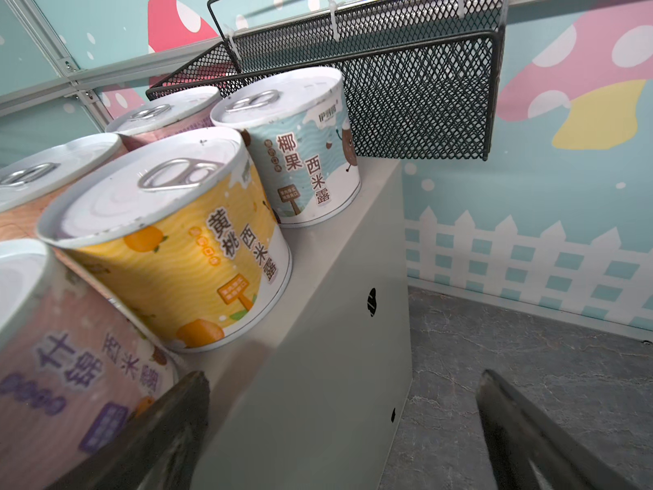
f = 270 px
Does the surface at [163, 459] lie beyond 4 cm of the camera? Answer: yep
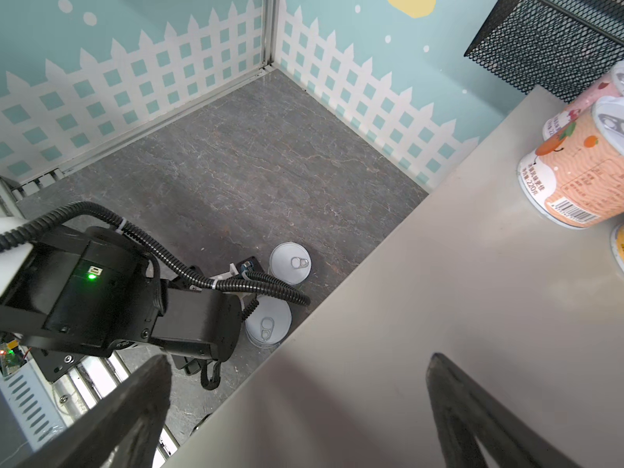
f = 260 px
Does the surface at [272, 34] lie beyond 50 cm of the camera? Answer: yep
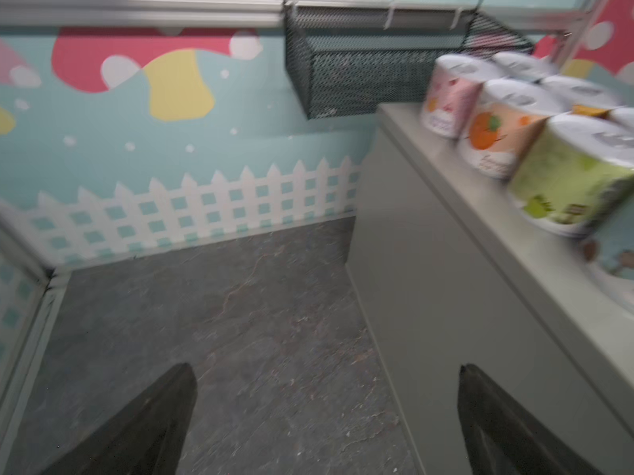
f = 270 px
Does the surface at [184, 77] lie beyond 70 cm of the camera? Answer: nope
